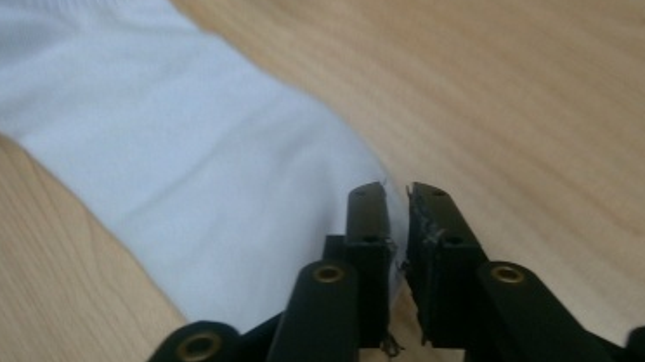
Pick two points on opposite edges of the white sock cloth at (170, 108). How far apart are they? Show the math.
Actual size: about 8.2 cm
Opposite edges: (90, 209), (223, 42)
Apparent size = sqrt((223 - 90)^2 + (209 - 42)^2) = 213 px
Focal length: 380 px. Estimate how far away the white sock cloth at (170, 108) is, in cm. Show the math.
Distance from the camera = focal length * actual size / apparent size = 380 * 8.2 / 213 = 14.6 cm
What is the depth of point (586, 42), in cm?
16.5
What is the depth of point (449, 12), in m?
0.169
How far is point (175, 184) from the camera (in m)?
0.133
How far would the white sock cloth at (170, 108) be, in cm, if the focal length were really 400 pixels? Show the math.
Distance from the camera = focal length * actual size / apparent size = 400 * 8.2 / 213 = 15.4 cm
